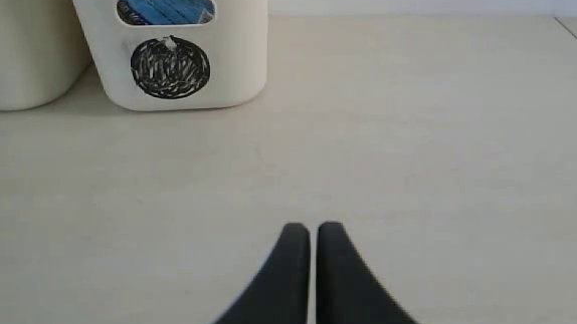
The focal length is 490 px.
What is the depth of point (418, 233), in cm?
35.3
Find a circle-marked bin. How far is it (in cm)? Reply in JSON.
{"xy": [211, 65], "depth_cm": 44.2}
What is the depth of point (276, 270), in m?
0.09
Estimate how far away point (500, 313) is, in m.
0.30
